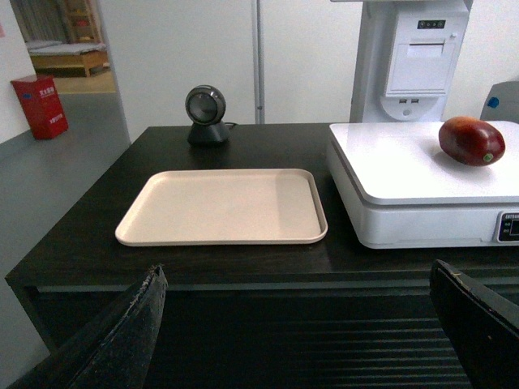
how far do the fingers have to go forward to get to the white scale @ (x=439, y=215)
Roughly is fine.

25 centimeters

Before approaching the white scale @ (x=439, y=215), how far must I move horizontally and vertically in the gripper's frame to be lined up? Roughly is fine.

20 centimeters right and 14 centimeters down

